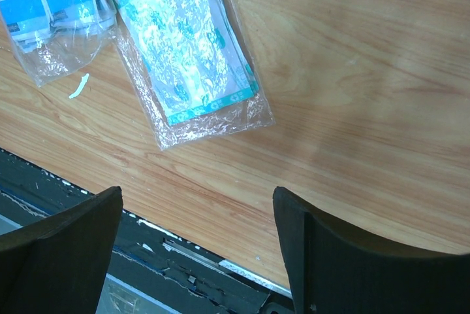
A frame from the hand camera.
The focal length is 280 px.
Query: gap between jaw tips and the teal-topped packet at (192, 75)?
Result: Something like 73 mm.
